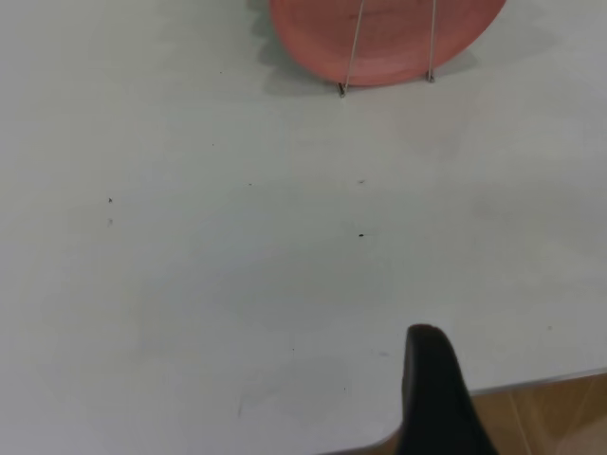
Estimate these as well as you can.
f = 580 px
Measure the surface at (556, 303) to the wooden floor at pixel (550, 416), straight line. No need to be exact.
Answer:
0.08 m
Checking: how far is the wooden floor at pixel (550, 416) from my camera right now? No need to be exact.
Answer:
0.41 m
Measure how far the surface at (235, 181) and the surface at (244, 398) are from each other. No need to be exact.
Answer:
0.18 m
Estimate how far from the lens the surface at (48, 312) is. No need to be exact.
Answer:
0.45 m
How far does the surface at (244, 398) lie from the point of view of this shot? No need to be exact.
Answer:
0.41 m
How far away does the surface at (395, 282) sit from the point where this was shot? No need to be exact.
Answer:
0.45 m
